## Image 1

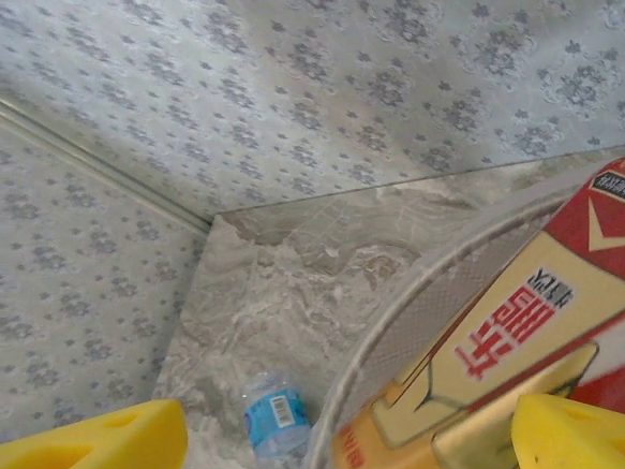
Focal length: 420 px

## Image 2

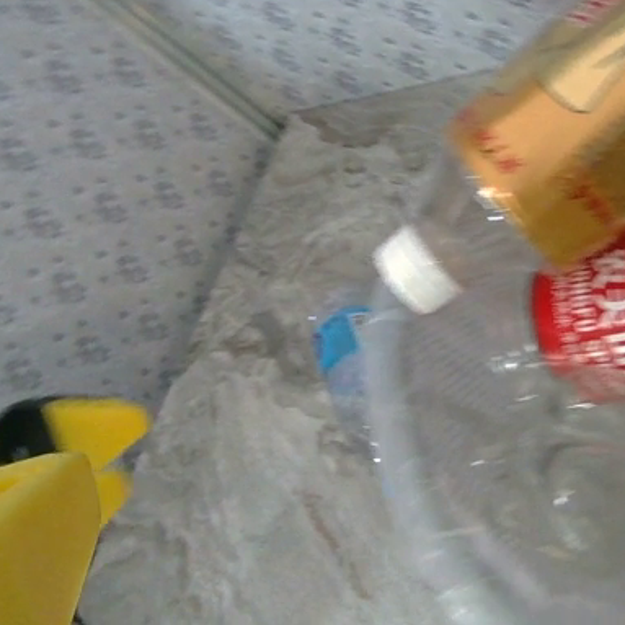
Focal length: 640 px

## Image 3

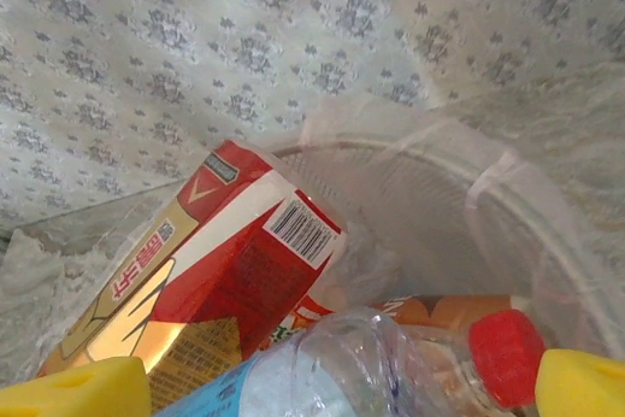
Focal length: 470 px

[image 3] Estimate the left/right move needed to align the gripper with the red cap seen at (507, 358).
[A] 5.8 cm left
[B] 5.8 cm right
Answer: [B]
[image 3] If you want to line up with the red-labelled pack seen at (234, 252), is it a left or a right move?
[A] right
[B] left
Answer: [B]
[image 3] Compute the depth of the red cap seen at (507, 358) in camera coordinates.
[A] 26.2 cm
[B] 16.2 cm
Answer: [B]
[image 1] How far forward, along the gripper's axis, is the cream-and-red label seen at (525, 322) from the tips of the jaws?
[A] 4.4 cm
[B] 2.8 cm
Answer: [B]
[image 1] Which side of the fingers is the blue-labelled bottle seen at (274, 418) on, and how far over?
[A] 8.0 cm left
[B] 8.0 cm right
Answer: [A]
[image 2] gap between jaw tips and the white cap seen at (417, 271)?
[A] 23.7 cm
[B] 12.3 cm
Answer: [B]
